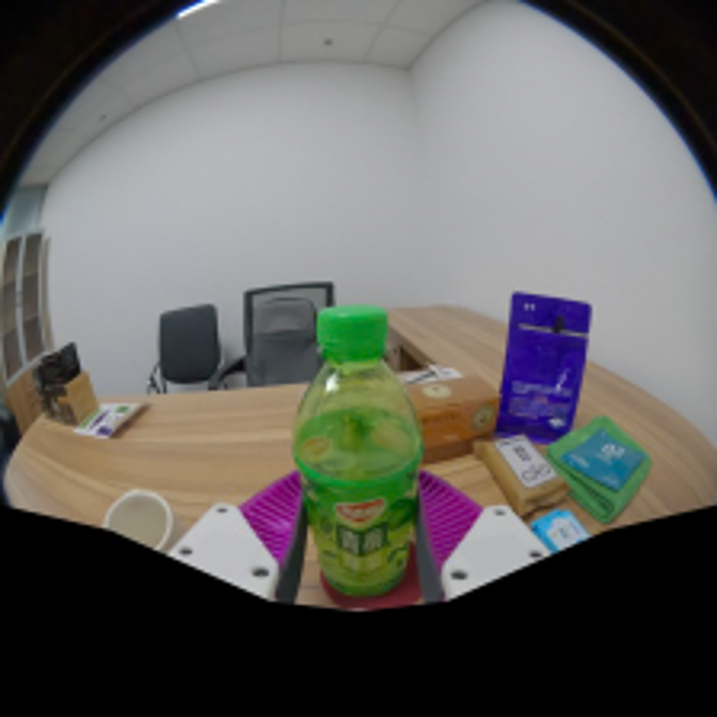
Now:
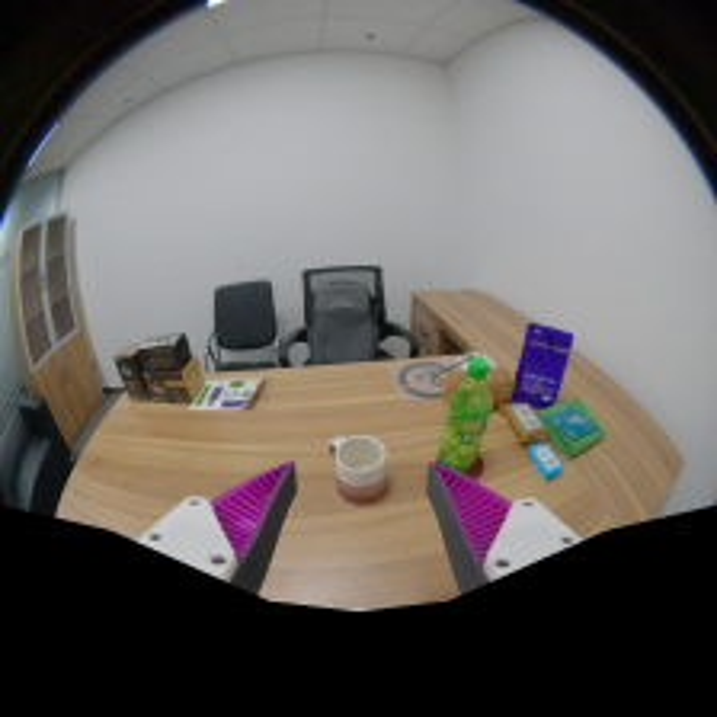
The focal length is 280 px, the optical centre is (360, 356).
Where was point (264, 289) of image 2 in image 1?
[207, 314]
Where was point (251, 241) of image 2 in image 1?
[199, 264]
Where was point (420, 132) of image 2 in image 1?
[381, 138]
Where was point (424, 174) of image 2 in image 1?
[385, 182]
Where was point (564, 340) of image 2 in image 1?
[578, 317]
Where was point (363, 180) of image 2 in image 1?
[317, 192]
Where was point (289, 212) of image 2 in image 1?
[238, 231]
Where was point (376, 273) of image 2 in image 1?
[327, 290]
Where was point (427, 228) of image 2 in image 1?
[390, 242]
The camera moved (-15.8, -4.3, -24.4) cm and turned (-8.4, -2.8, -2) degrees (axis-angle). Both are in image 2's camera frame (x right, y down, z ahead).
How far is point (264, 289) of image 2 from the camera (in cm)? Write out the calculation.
In image 1: (207, 314)
Lens distortion: too large to triangulate
Estimated depth ≈ 146.6 cm
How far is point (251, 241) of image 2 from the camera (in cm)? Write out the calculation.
In image 1: (199, 264)
Lens distortion: too large to triangulate
Estimated depth ≈ 154.4 cm
